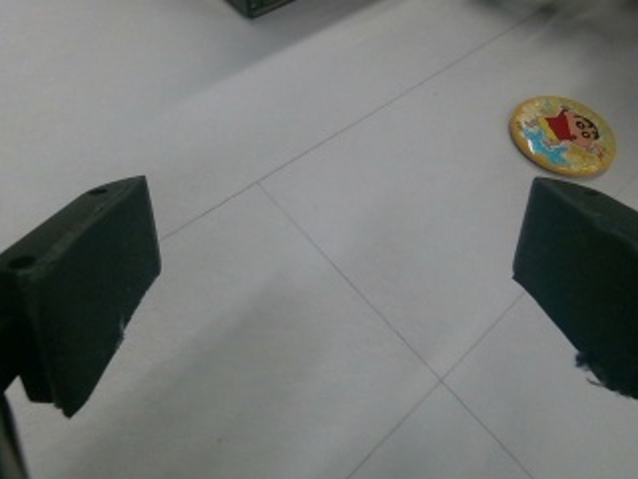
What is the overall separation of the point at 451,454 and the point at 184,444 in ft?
0.247

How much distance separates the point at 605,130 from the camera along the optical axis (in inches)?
7.35

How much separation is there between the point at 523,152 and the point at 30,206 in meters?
0.189

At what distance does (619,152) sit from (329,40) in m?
0.139

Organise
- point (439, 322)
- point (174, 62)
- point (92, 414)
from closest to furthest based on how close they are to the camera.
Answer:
point (92, 414) → point (439, 322) → point (174, 62)

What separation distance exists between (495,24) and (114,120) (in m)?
0.194

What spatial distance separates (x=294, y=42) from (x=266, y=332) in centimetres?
13.9

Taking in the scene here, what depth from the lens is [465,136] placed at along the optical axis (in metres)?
0.185

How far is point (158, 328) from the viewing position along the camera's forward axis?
0.131m

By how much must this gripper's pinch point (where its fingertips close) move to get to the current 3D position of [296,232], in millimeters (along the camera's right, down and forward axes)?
(-10, 2, 45)

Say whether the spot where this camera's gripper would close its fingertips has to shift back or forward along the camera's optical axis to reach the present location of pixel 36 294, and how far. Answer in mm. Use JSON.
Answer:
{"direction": "back", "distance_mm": 49}

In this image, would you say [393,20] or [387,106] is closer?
[387,106]

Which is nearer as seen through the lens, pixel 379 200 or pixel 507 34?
pixel 379 200

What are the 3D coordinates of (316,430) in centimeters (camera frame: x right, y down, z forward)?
(-0.1, 5.4, 12.3)

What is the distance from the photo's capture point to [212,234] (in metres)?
0.149

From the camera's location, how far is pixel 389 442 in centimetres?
12.4

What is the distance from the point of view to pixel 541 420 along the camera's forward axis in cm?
13.2

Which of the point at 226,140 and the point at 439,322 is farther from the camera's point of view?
the point at 226,140

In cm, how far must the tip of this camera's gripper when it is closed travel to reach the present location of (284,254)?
4.4

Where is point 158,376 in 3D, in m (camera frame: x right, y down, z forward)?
(-0.047, 0.040, 0.124)

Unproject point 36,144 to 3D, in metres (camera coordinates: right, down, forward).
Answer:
(-0.105, -0.035, 0.157)

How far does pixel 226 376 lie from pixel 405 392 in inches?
2.12

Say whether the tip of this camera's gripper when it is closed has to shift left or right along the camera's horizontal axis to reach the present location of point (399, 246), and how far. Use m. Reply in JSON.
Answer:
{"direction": "right", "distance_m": 0.027}

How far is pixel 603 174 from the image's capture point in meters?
0.184

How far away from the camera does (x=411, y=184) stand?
0.169 metres

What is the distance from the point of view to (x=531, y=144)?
7.11 inches

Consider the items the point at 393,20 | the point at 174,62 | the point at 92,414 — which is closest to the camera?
the point at 92,414
